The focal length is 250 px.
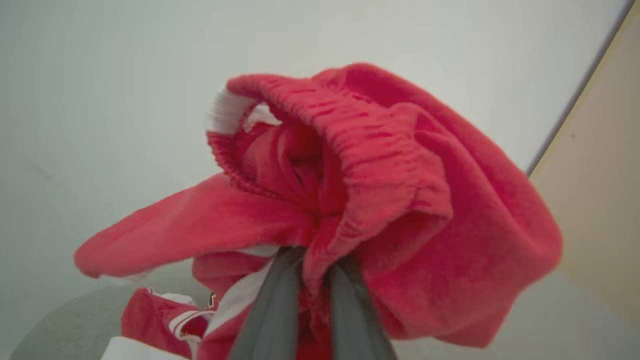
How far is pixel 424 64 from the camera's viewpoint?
42.2 centimetres

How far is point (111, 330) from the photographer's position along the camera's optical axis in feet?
0.75

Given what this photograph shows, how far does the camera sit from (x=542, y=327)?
1.055 feet

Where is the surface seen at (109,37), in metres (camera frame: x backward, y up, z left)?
(-0.250, 0.177, 0.229)

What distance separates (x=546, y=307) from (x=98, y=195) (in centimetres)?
68.7

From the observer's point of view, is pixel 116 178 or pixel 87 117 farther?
pixel 116 178

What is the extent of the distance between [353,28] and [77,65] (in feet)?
1.13

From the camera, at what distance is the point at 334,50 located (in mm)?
352

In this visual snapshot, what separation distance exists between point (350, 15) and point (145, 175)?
368mm

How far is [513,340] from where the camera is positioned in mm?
296

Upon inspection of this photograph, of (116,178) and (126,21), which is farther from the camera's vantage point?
(116,178)

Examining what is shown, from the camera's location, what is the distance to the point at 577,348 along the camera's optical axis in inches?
11.64

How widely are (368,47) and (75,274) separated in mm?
579

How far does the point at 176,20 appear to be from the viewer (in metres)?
0.27

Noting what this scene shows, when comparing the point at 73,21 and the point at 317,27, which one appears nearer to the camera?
the point at 73,21

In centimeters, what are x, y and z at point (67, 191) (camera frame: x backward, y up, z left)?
(-30.5, 1.0, 33.1)

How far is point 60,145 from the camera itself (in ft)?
0.91
